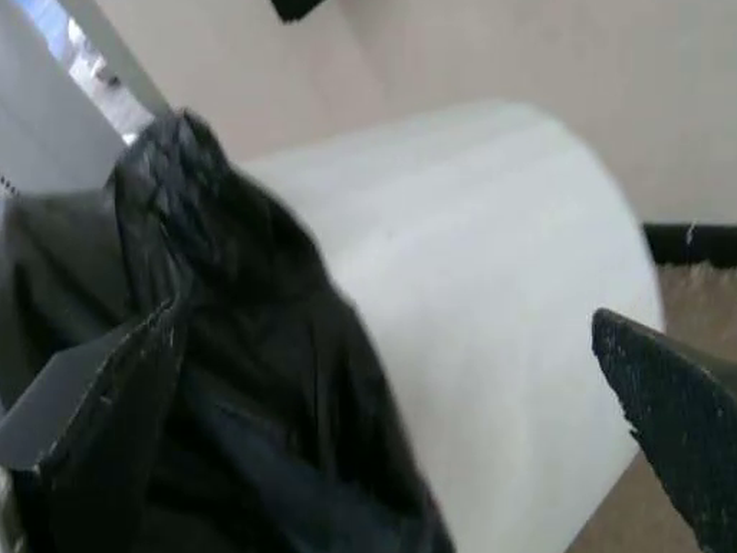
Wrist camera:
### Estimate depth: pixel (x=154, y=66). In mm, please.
786 mm

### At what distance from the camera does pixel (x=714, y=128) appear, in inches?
20 in

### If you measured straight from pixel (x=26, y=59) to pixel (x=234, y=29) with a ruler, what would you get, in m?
0.87 m

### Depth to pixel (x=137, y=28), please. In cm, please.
73 cm

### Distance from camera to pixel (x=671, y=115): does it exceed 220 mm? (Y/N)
Y

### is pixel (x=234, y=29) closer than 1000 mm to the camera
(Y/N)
Y

